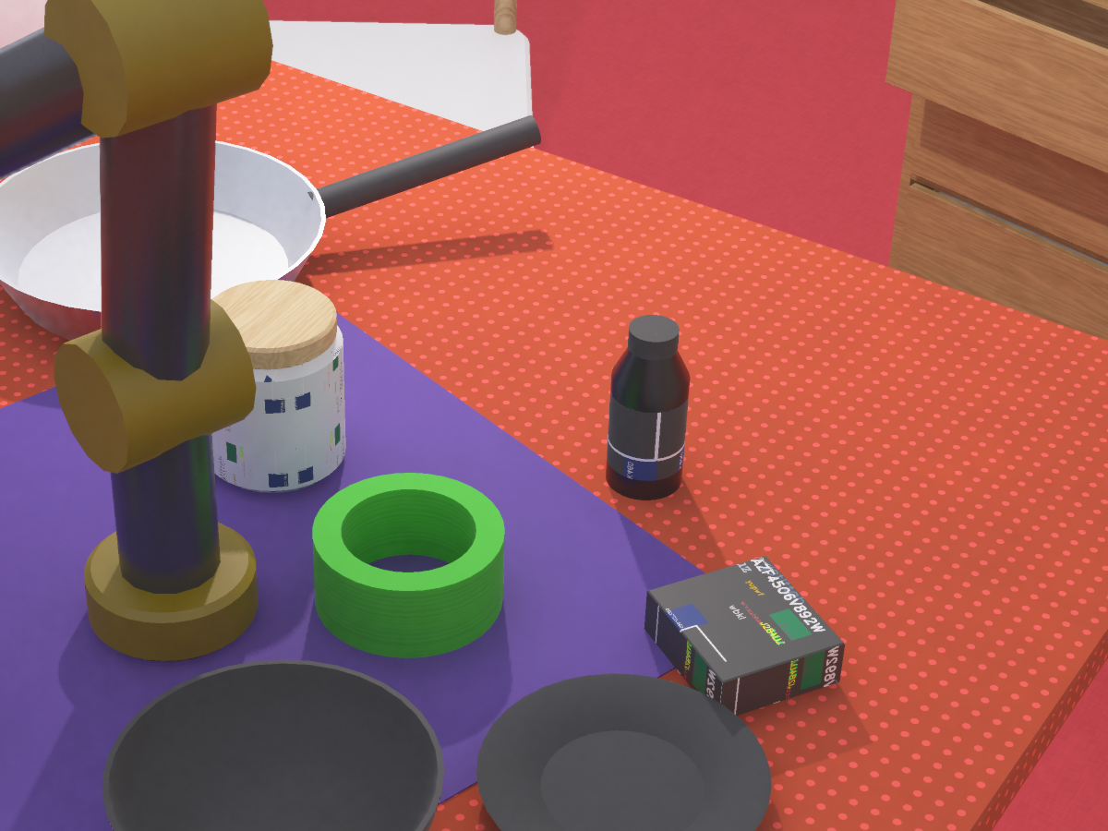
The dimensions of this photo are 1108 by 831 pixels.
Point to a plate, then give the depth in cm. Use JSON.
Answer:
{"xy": [622, 760], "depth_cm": 117.0}

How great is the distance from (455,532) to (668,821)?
23.8 centimetres

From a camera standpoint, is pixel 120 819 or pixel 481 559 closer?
pixel 120 819

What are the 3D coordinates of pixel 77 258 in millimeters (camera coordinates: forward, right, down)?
(1565, -334, -110)

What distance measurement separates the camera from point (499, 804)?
112.7cm

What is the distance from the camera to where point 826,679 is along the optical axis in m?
1.224

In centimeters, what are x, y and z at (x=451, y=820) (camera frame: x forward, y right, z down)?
(113.7, -5.2, 20.6)

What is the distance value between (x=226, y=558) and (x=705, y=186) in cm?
225.1

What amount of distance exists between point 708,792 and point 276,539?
12.59 inches

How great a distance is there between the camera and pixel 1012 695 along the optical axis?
1.229 metres

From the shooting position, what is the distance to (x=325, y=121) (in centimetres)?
175.6

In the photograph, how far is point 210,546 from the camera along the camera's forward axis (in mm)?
1222

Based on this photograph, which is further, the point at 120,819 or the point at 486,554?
the point at 486,554

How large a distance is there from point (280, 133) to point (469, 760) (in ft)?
2.339

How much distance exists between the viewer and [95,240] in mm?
1585

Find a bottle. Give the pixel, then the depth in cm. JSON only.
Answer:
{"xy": [648, 412], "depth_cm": 132.7}

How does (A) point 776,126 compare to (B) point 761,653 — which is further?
(A) point 776,126

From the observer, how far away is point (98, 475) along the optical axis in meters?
1.365

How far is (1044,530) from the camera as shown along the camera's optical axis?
53.27 inches
